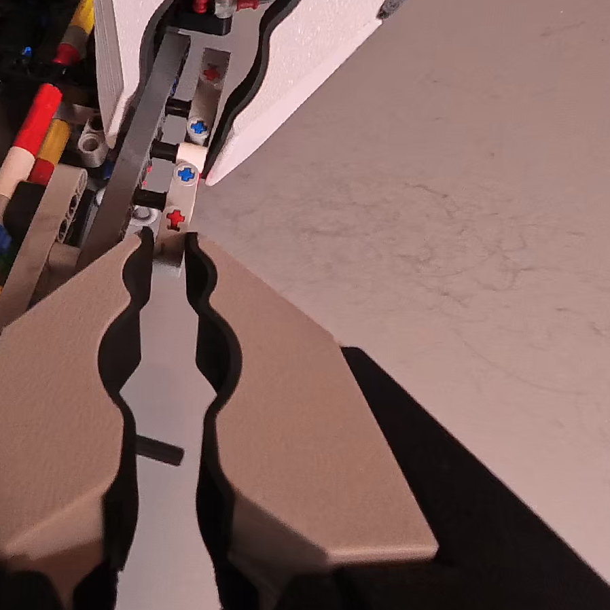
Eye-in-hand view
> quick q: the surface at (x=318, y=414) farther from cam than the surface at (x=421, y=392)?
No
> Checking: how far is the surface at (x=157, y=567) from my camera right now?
17 cm
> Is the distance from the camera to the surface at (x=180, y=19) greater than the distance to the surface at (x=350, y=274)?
No
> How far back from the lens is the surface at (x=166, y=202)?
14 cm
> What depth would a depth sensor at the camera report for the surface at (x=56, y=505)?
6 cm
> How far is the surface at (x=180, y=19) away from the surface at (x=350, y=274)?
11 cm
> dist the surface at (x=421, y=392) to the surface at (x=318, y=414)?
14 cm
